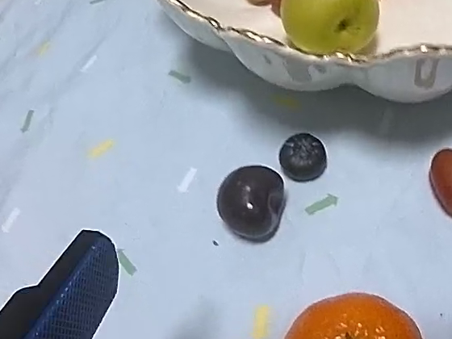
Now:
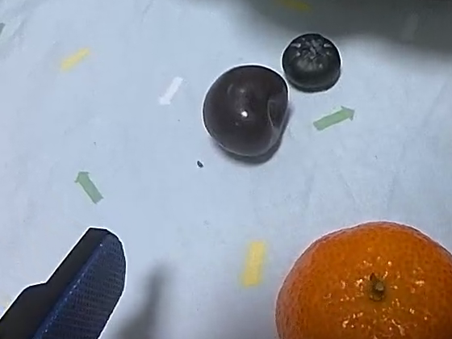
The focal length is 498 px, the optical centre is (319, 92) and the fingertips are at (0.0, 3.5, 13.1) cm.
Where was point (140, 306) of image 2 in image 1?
out of view
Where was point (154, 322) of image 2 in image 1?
out of view
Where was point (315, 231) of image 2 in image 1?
[307, 298]
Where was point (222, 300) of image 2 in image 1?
out of view
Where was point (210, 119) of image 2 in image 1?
[222, 208]
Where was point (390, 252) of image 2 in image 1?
[360, 316]
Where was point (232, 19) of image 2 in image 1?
[234, 115]
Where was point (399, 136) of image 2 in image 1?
[373, 218]
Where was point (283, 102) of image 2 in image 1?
[280, 194]
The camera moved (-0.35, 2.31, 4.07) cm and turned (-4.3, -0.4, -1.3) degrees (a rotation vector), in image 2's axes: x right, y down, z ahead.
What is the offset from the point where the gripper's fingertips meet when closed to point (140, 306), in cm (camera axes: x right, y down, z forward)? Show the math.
Match in image 1: out of view, so can't triangulate
Estimated depth: about 13.1 cm
Right of the camera: about -5.3 cm
Down from the camera: about 6.3 cm
Offset = (right, down, depth) - fingertips = (-5.3, 6.3, 13.1) - (0.0, 3.5, 13.1) = (-5.3, 2.8, 0.0) cm
Between the fingers? no
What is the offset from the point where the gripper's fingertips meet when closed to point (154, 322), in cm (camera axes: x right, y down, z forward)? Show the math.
Match in image 1: out of view, so can't triangulate
Estimated depth: about 12.8 cm
Right of the camera: about -4.8 cm
Down from the camera: about 6.7 cm
Offset = (right, down, depth) - fingertips = (-4.8, 6.7, 12.8) - (0.0, 3.5, 13.1) = (-4.8, 3.2, -0.3) cm
Between the fingers? no
